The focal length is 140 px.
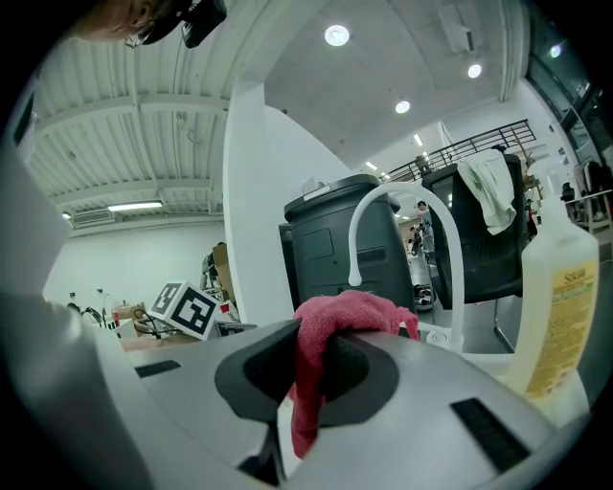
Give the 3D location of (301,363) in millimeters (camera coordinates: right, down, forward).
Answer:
(-5, 81, 86)

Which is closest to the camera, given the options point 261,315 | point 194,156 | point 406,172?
point 261,315

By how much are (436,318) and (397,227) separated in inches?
39.03

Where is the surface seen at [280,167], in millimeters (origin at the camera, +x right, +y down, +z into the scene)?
(-425, -1201, 1967)

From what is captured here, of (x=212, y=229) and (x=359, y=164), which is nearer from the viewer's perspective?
(x=212, y=229)

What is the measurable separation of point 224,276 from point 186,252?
2433 millimetres

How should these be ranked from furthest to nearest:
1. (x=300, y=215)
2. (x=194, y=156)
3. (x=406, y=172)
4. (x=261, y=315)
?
(x=406, y=172)
(x=194, y=156)
(x=300, y=215)
(x=261, y=315)

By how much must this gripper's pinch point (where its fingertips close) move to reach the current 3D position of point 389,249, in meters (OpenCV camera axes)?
(0.321, -0.047, 0.418)

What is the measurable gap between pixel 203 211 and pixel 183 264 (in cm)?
143.8

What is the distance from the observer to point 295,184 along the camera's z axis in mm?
2068

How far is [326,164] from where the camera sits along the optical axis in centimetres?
268.6

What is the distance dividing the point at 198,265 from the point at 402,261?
13.095 feet

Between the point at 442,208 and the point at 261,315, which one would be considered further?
the point at 261,315

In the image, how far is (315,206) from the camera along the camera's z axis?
2.151ft

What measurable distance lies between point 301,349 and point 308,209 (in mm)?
645

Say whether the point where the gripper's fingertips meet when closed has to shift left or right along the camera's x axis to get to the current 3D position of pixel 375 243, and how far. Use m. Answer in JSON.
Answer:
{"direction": "right", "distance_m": 0.271}

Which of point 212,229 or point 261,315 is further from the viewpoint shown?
point 212,229

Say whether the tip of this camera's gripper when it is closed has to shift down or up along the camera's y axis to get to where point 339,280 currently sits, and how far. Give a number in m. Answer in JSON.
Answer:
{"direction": "down", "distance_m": 0.090}

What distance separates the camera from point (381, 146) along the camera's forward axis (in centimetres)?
438.2

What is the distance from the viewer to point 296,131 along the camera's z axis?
2.42 metres

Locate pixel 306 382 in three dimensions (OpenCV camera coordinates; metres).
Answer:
(-0.001, 0.099, 0.084)

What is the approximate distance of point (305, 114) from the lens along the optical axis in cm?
351.2

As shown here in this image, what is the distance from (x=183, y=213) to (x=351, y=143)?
581.5 cm

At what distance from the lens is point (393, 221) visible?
21.75 inches

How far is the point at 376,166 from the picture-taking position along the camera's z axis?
5136 mm

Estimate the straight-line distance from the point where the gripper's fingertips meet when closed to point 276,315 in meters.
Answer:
0.64

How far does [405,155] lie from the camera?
14.436 ft
